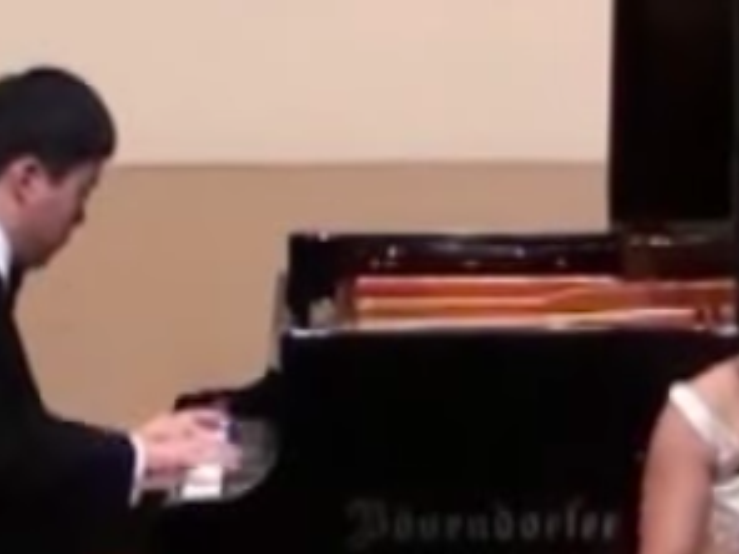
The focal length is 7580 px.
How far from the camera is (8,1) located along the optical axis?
43.9ft

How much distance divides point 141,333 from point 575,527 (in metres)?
5.71

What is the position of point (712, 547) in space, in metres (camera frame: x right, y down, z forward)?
(0.36, 0.28, 7.97)

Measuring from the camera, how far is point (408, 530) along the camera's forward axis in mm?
8092

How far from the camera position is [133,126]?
1356 centimetres

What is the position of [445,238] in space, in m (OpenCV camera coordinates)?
(0.09, -0.05, 9.37)

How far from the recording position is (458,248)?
935 centimetres

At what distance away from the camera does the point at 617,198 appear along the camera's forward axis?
9280 mm

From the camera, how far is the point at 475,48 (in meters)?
13.5

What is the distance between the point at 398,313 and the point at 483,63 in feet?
15.2

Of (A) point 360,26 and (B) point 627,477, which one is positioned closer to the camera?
(B) point 627,477

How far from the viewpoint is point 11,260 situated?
27.8 feet

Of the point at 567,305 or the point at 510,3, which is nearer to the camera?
the point at 567,305

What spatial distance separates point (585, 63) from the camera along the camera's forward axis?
13574 mm

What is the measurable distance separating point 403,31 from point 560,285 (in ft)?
14.2

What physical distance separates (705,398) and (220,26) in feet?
18.3

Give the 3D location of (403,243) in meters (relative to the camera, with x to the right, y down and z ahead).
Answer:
(0.04, -0.04, 9.39)

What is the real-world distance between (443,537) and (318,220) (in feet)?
18.3

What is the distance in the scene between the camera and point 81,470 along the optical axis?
832 cm

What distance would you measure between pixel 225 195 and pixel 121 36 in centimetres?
38
